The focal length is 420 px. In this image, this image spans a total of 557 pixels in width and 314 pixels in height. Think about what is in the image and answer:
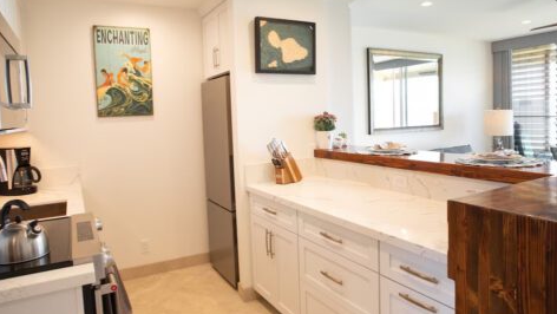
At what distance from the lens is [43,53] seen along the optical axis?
3.31 m

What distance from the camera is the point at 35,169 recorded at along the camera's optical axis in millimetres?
3151

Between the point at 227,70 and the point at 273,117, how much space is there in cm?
51

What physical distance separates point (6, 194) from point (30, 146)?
16.9 inches

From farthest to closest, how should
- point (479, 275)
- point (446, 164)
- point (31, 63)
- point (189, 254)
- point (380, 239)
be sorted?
point (189, 254) → point (31, 63) → point (446, 164) → point (380, 239) → point (479, 275)

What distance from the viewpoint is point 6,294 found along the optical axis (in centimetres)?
131

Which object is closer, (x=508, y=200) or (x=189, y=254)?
(x=508, y=200)

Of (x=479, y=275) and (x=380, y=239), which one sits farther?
(x=380, y=239)

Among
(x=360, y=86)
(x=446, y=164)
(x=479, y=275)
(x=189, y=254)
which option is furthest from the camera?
(x=360, y=86)

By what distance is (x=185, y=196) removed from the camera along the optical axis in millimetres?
3871

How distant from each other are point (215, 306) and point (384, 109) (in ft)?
10.4

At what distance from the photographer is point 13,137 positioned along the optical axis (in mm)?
3222

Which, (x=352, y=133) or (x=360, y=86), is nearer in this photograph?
(x=352, y=133)

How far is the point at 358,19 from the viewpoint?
4.53m

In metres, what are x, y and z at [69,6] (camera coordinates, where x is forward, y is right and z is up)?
(3.37, -1.68, 1.21)

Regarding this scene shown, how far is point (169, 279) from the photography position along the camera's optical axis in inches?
144

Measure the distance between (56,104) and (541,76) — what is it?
604 cm

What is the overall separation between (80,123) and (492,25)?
4730 millimetres

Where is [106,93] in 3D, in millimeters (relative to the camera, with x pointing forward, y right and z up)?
(3521, -1438, 530)

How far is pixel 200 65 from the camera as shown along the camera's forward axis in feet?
12.5

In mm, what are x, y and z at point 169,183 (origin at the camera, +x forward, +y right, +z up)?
(3808, -988, -240)

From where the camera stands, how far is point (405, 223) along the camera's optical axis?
1.85m

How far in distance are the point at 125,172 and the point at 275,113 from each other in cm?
145
